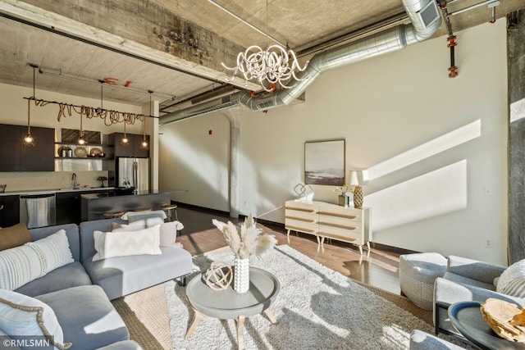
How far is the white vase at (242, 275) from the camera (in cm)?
218.0
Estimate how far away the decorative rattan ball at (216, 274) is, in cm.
228.1
